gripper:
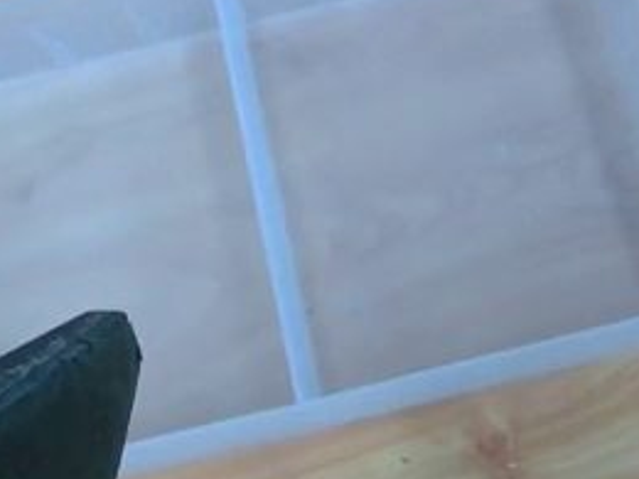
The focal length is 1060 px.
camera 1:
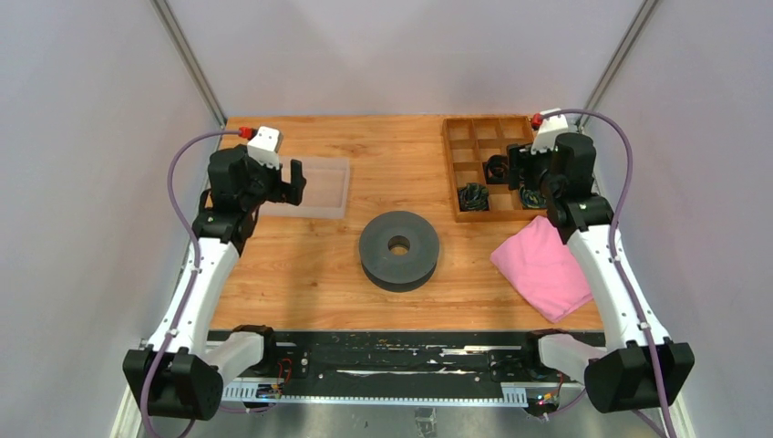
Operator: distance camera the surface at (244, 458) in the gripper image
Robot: It's roughly 389 millimeters from the lens.
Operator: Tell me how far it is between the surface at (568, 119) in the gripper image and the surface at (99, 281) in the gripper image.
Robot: roughly 191 millimeters
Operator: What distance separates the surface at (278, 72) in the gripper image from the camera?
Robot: 431 millimeters, roughly.
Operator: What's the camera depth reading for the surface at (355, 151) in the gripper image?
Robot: The depth is 416 millimeters.
